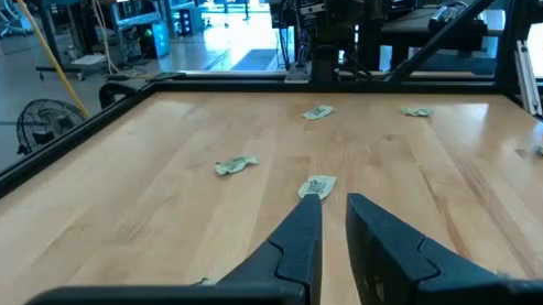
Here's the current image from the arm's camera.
Q1. Say the depth of pixel [278, 73]. I need it in m.
A1. Approximately 0.804 metres.

Q2. pixel [194, 203] vs pixel [230, 261], which is further away
A2. Pixel [194, 203] is farther.

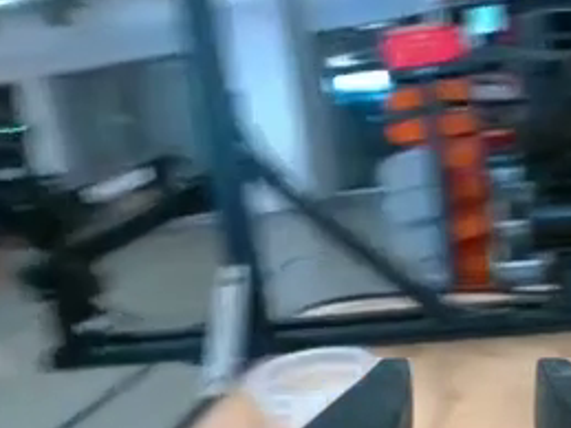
Q3. Say the depth of pixel [65, 343]. I need it in m.
A3. Approximately 0.904 metres.

Q4. pixel [554, 190] vs pixel [307, 40], which is further away
A4. Pixel [307, 40] is farther.

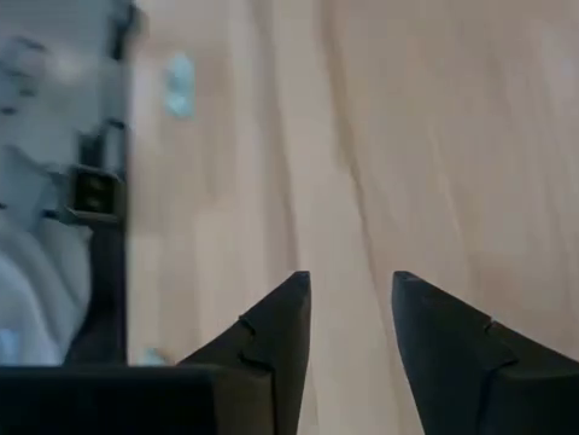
Q5. Say the depth of pixel [304, 167]. I need it in m.
A5. Approximately 0.241 metres.

Q6. pixel [202, 167] vs pixel [572, 61], which is further away
A6. Pixel [202, 167] is farther.

